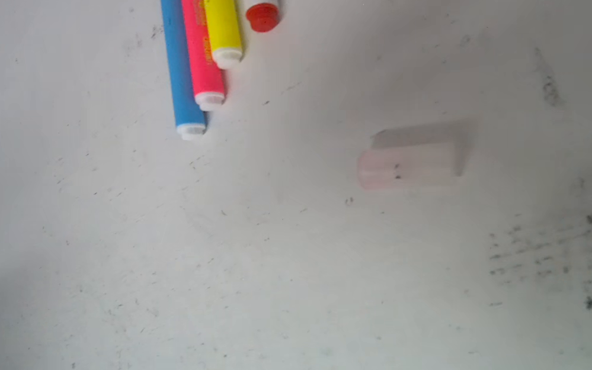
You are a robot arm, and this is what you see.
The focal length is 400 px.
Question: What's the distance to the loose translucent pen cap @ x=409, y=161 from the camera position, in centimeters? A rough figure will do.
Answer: 16

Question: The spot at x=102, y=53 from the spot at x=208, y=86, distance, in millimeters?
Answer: 114

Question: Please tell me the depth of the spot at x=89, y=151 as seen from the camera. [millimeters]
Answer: 273

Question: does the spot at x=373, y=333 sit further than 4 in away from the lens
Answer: Yes.

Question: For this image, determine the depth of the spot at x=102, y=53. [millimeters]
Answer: 268

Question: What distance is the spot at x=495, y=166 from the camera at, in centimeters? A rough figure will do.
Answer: 15

